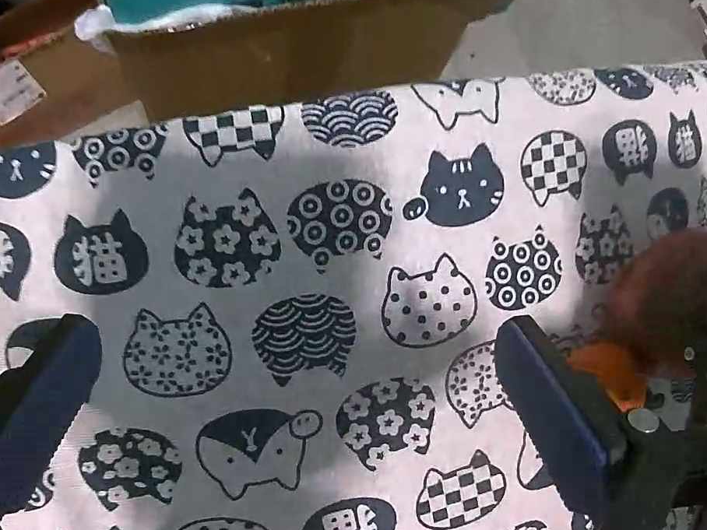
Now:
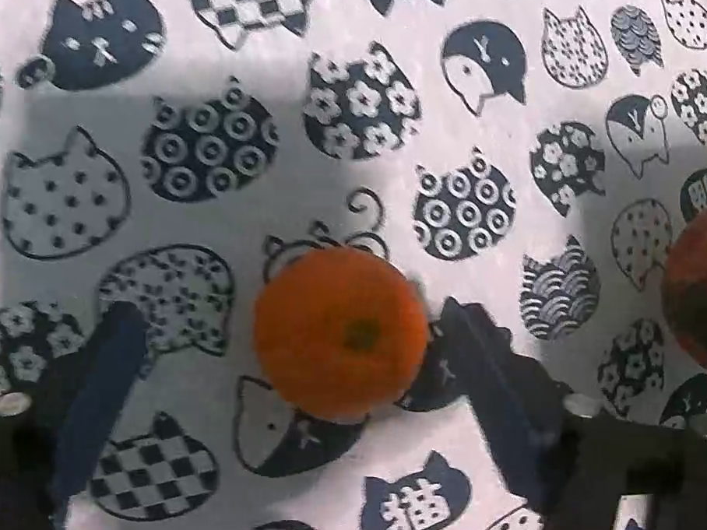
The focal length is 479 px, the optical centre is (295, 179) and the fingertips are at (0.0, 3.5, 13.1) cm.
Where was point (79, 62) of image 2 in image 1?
[446, 205]
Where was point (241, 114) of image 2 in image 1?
[543, 252]
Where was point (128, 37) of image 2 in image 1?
[480, 190]
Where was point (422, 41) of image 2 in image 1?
[638, 205]
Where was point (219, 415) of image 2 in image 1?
[512, 449]
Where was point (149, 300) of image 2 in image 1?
[480, 375]
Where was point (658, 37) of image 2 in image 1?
out of view
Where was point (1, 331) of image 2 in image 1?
[371, 400]
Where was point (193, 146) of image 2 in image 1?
[515, 272]
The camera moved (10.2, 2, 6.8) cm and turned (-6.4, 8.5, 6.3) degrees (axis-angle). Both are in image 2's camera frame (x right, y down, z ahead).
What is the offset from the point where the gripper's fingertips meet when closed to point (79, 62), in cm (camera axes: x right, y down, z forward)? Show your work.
Same point in image 1: (446, 205)
Lens distortion: too large to triangulate
Depth by eye: about 13.5 cm
Right of the camera: about -6.7 cm
Down from the camera: about -3.6 cm
Offset = (right, down, depth) - fingertips = (-6.7, -3.6, 13.5) - (0.0, 3.5, 13.1) = (-6.7, -7.1, 0.4) cm
Would closing now pinch that exact spot? no
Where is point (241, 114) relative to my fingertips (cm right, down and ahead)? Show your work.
Same point in image 1: (543, 252)
Lens distortion: too large to triangulate
Depth by eye: about 14.7 cm
Right of the camera = (x - centre x) * depth / focal length = (241 - 295) * 14.7 / 479 = -1.7 cm
Down from the camera = (y - centre y) * depth / focal length = (114 - 179) * 14.7 / 479 = -2.0 cm
Offset = (right, down, depth) - fingertips = (-1.7, -2.0, 14.7) - (0.0, 3.5, 13.1) = (-1.7, -5.5, 1.6) cm
Would closing now pinch that exact spot? no
